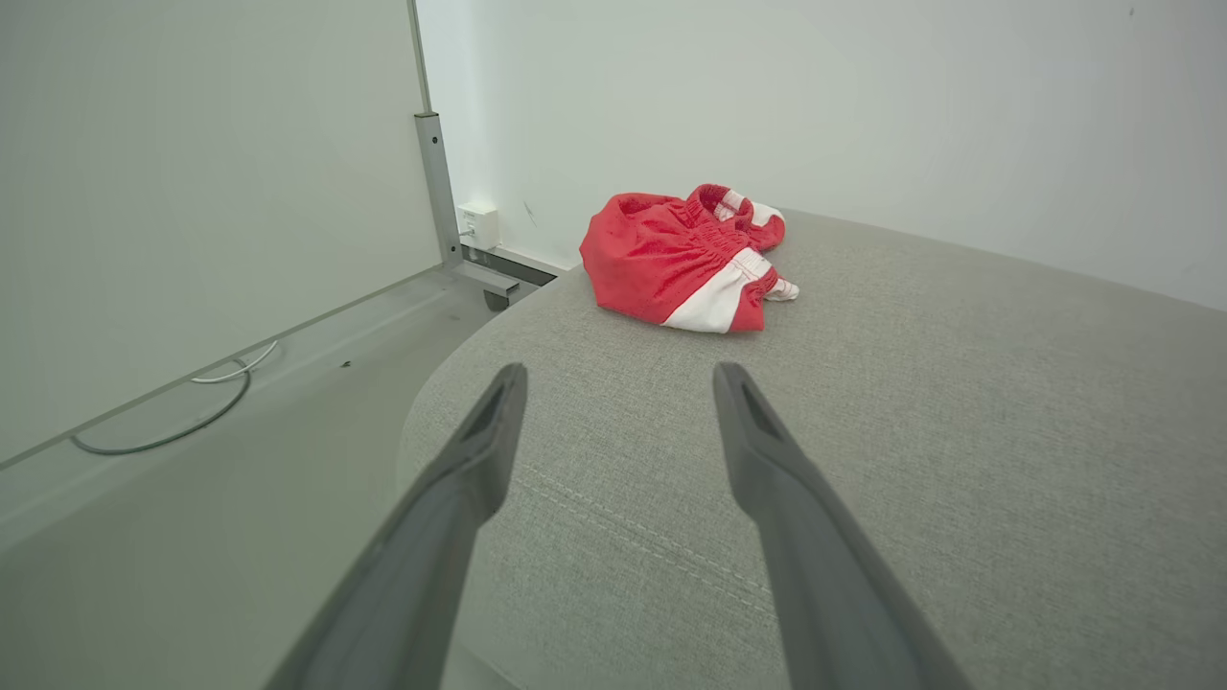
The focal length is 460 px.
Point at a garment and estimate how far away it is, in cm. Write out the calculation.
Position in the image: (686, 259)
Opposite edges: (584, 267), (762, 255)
Apparent size = √((762 - 584)² + (267 - 255)²) = 178 px
Physical size ≈ 12.8 cm
Depth = focal length · physical size / apparent size = 460 · 12.8 / 178 = 33.1 cm
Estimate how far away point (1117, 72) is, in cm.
47.6
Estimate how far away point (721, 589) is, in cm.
20.2
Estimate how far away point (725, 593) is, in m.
0.201
